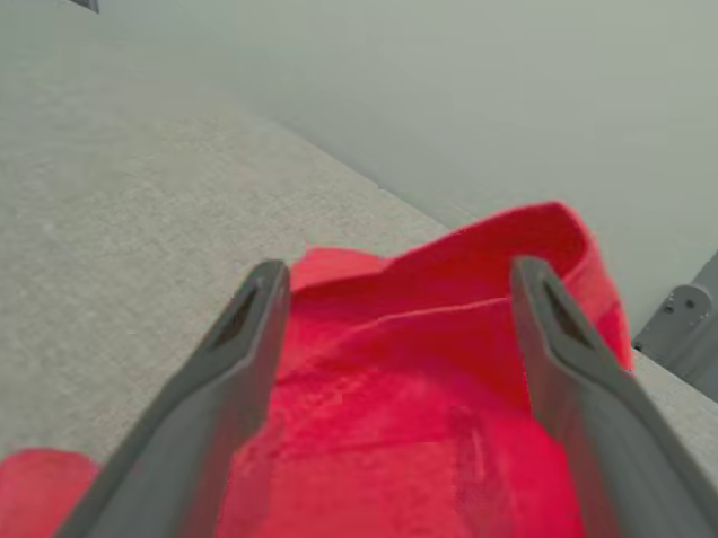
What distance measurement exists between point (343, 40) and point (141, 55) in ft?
0.919

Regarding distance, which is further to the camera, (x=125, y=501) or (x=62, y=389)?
(x=62, y=389)

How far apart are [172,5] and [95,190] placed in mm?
627

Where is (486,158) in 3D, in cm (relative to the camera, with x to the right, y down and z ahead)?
(13.0, -11.2, 55.8)

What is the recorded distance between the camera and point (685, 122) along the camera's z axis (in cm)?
42.0

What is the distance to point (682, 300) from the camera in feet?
1.644

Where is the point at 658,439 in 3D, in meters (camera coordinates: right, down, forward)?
(0.037, 0.021, 0.069)

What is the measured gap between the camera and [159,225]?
255 millimetres

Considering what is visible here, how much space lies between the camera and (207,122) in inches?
13.10

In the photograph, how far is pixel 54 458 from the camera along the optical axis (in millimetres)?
174

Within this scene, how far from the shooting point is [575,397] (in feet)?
0.256

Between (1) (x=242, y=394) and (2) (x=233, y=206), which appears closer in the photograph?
(1) (x=242, y=394)

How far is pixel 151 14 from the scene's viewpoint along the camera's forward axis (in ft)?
2.679

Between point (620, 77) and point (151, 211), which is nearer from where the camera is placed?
point (151, 211)

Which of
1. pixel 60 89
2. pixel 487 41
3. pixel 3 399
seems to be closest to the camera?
pixel 3 399

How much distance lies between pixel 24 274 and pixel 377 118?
0.468 metres

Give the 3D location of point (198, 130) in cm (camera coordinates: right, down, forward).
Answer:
(-9.3, -8.1, 32.2)

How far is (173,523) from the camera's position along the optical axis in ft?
0.208

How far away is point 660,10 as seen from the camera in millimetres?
392

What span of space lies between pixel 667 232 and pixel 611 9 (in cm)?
19.6

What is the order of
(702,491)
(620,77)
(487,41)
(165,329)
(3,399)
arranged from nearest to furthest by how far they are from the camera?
1. (702,491)
2. (3,399)
3. (165,329)
4. (620,77)
5. (487,41)

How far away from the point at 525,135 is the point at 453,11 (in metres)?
0.134

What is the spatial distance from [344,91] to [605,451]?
0.619 metres
